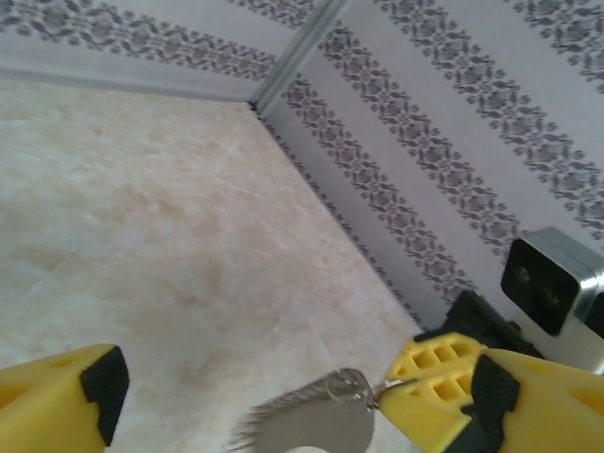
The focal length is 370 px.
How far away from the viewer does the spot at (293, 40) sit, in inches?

The depth is 30.4 in.

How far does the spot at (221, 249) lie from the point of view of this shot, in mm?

About 496 mm.

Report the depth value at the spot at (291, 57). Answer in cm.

Somewhere near 79.5 cm.

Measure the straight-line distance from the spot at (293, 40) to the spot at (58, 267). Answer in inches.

approx 25.4 in

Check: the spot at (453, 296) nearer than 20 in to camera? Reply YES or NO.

NO.

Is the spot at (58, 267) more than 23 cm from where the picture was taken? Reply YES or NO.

YES.

